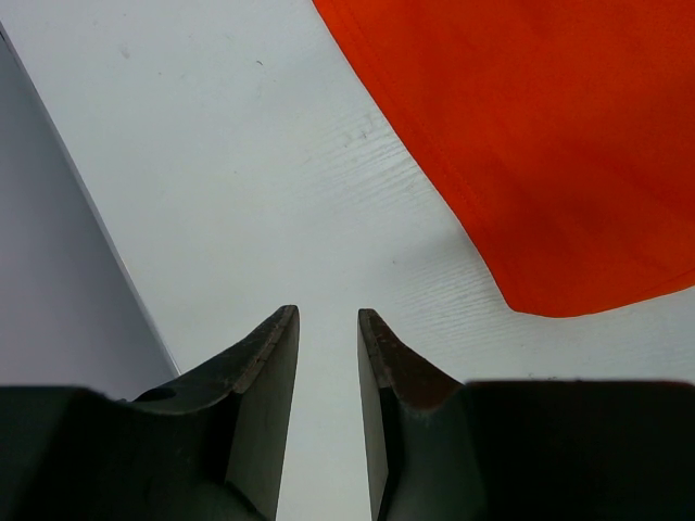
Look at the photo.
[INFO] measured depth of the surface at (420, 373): 8.7 centimeters
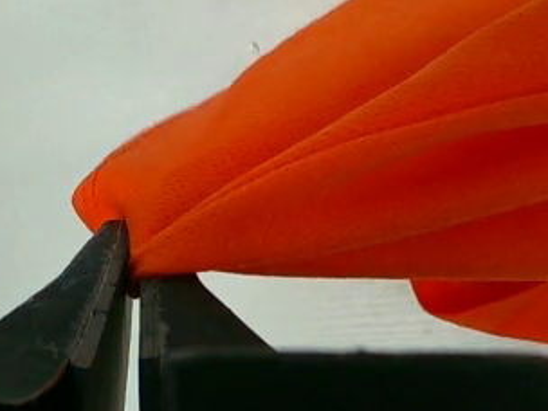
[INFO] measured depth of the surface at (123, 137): 35.6 centimeters
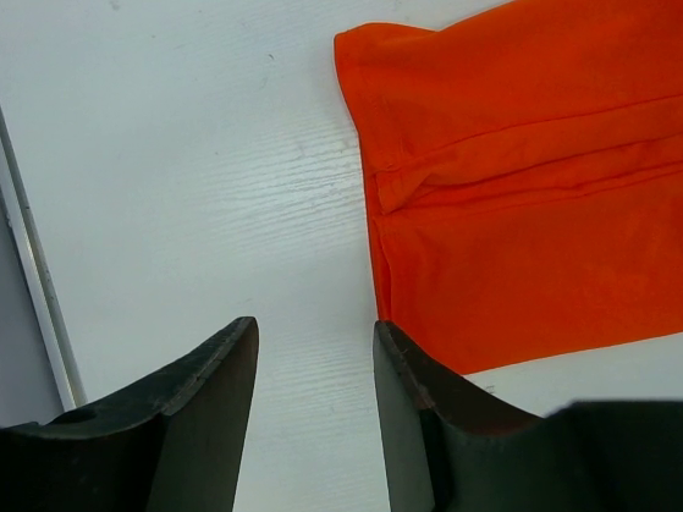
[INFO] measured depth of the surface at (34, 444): 4.1 centimeters
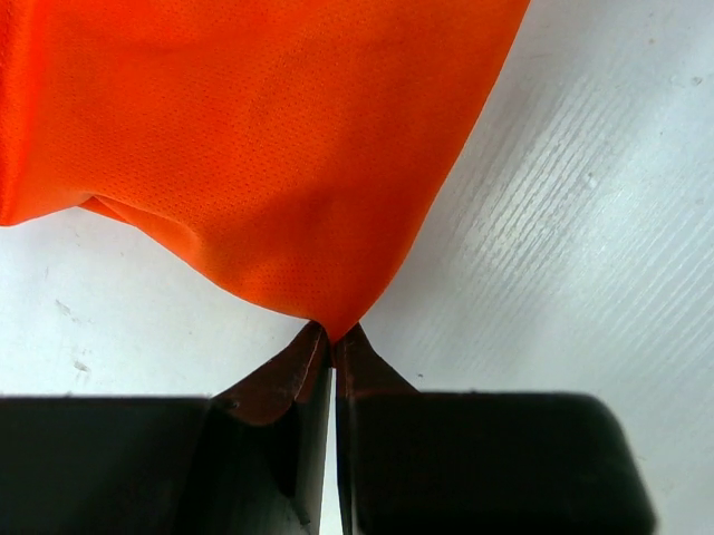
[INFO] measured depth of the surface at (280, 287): 14.0 centimeters
